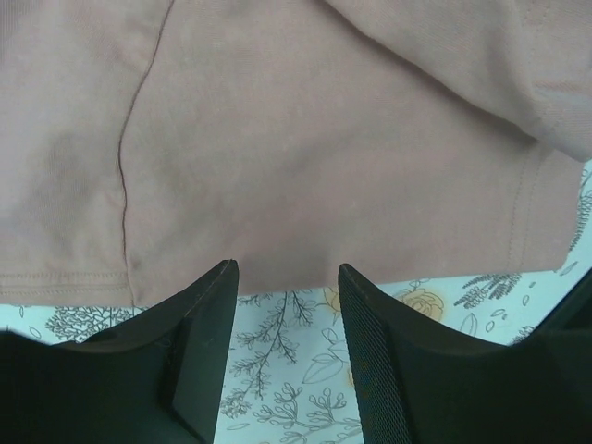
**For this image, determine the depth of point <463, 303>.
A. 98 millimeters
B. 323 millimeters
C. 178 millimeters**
C

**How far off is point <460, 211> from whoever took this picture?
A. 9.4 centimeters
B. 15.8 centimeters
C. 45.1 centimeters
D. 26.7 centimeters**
B

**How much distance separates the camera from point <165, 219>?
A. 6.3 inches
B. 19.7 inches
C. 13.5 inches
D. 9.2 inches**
A

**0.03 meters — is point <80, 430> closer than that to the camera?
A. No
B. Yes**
A

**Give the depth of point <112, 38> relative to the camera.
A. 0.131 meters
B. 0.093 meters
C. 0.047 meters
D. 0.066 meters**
A

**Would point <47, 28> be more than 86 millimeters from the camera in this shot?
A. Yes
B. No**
A

